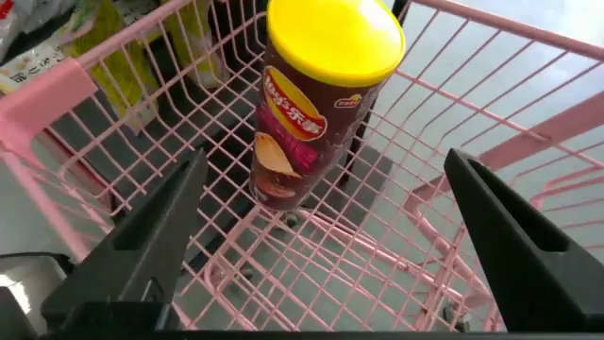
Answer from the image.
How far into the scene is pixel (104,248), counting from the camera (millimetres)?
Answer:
74
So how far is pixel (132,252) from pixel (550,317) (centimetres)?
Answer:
9.6
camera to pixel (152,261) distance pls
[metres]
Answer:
0.076
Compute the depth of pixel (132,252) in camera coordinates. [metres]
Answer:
0.073
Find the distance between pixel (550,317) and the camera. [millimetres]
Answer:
67
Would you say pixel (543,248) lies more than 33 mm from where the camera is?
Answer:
Yes.
